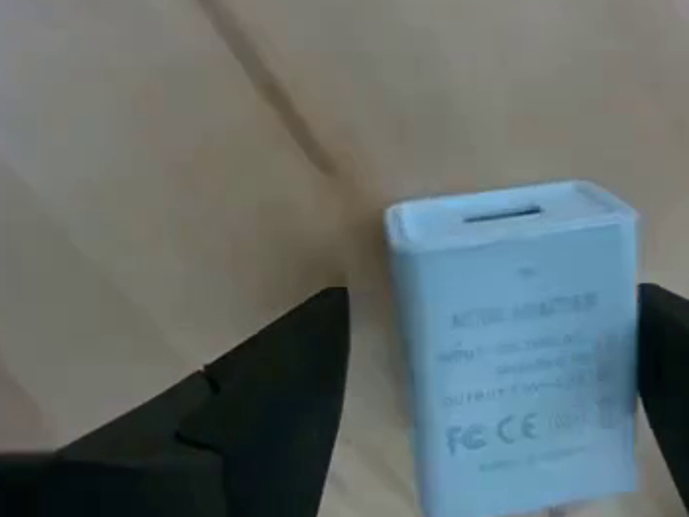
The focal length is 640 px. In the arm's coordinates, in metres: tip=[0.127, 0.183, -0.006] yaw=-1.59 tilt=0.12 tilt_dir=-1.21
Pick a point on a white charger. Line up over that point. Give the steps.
White charger: pixel (517, 352)
Where the gripper would land: (503, 321)
Offset right in the image ≈ -0.002 m
Offset up in the image ≈ 0.006 m (measured parallel to the ground, though from here the point appears below the landing spot)
Image right, in the arm's axes = (cos(yaw), sin(yaw)) = (cos(-1.59), sin(-1.59)) = (-0.019, -1.000)
Image up, in the arm's axes = (-sin(yaw), cos(yaw)) = (1.000, -0.019)
Move = offset right * image right + offset up * image up = -0.002 * (-0.019, -1.000) + 0.006 * (1.000, -0.019) = (0.006, 0.002) m
New position = tip + move = (0.127, 0.183) + (0.006, 0.002) = (0.133, 0.185) m
Distance to move = sqrt(0.006^2 + 0.002^2) = 0.006 m
Already lined up (within 0.02 m)? 0.006 < 0.02, so yes
